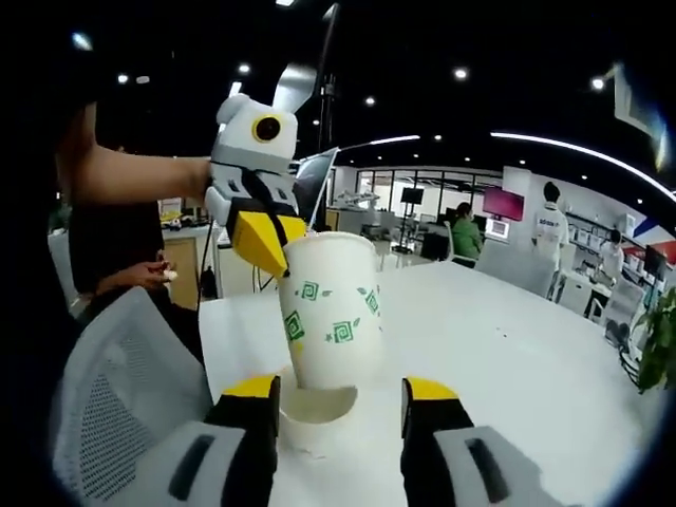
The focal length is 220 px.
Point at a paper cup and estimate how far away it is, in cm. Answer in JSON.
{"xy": [330, 296], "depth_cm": 11.9}
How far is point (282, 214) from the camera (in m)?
0.157
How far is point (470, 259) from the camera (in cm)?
192.7
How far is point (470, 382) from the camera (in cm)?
30.2
